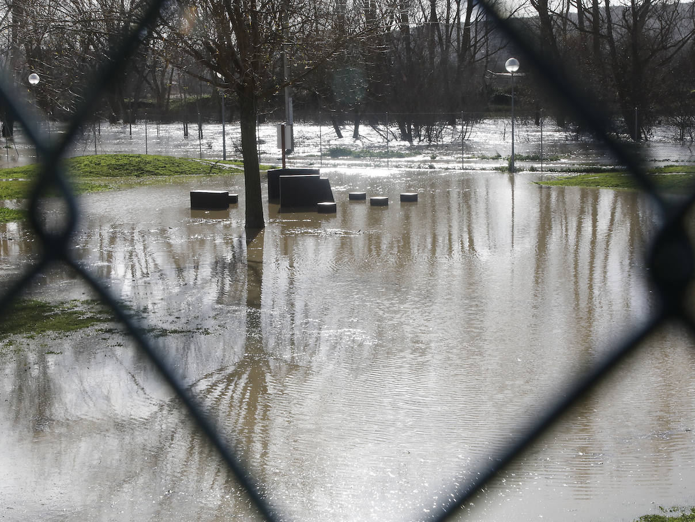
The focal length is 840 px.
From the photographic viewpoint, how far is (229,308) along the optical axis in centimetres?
963

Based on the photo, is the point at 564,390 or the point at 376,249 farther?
the point at 376,249

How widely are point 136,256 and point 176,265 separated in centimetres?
102

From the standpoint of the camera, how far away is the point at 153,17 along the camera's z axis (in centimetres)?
1315

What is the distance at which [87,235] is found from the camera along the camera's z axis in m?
15.0

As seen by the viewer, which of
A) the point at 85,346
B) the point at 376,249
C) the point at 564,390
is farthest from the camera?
the point at 376,249

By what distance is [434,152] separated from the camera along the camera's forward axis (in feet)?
130

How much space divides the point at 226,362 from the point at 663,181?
1836 cm

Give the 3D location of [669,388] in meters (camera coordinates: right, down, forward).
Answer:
(2.64, 1.05, 6.92)

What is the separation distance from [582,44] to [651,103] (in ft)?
33.0

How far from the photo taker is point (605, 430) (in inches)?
240

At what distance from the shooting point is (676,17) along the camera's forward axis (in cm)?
5005

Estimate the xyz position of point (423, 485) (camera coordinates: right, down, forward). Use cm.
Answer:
(48, 140, 526)

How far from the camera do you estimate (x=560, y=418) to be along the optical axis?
6315mm

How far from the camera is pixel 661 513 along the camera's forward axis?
4.80 m

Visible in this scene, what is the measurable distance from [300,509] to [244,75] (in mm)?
10309

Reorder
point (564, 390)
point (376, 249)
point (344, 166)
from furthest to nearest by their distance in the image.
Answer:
point (344, 166), point (376, 249), point (564, 390)

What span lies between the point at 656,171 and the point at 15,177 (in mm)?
20214

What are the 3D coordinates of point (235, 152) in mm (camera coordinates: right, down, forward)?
(-5338, -5159, 39768)

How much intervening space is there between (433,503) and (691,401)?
272 cm

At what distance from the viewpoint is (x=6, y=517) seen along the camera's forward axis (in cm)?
487

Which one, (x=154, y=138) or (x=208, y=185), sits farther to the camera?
(x=154, y=138)

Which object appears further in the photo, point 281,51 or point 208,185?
point 208,185
